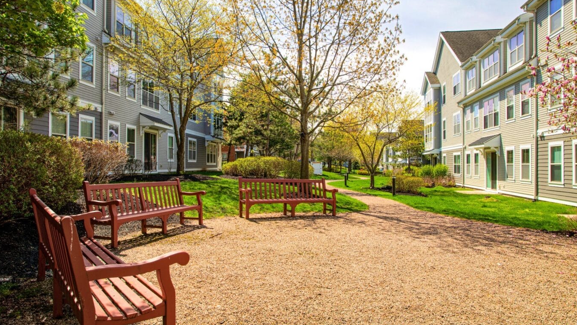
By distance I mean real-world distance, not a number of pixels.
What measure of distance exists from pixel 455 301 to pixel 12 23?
693cm

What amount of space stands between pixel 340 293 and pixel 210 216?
504 cm

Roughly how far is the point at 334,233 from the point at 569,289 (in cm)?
369

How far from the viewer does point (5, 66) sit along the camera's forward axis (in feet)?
20.2

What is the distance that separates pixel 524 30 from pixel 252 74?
13.0m

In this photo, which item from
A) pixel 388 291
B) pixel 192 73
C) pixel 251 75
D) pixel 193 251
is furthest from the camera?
pixel 192 73

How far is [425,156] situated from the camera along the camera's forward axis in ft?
112

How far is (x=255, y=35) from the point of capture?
33.8ft

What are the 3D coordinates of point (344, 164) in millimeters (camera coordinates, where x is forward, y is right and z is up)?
(71093, 12260, -537)

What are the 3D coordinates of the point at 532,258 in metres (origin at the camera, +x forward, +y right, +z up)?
(5.16, 3.87, -1.52)

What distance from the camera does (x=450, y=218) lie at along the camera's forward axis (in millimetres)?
9228

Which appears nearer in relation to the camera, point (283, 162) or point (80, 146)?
point (80, 146)

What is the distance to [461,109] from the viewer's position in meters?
23.0

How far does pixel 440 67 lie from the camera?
1098 inches

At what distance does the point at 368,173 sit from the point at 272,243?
39.9 m

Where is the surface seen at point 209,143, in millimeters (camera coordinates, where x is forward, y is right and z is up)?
(28394, -7036, 1635)

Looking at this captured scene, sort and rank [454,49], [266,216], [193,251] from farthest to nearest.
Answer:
[454,49], [266,216], [193,251]

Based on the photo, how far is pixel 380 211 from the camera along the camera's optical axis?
33.4ft

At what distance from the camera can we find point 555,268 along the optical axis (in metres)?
4.69

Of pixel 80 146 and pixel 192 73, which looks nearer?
pixel 80 146

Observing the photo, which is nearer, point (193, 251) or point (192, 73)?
point (193, 251)

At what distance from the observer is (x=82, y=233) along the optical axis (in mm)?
5723

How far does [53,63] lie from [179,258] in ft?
22.2
